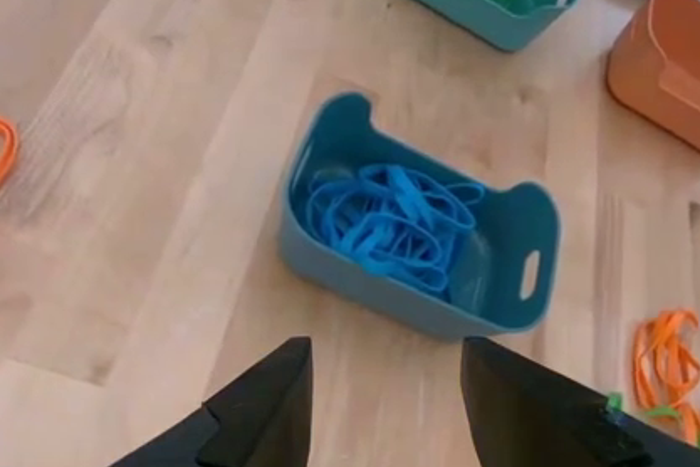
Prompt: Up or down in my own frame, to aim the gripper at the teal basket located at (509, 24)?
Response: Up.

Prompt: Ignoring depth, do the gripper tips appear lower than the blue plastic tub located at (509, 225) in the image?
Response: Yes.

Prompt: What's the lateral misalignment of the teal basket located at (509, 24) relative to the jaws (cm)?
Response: Right: 12.0 centimeters.

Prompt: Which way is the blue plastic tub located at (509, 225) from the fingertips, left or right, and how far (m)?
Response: Right: 0.097 meters.

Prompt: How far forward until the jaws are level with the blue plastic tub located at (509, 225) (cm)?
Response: 24.1 centimeters.

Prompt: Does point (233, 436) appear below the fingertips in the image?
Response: Yes.

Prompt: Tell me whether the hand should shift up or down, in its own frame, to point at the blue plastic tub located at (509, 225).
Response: Down.

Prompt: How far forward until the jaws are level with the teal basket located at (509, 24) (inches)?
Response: 14.5 inches.

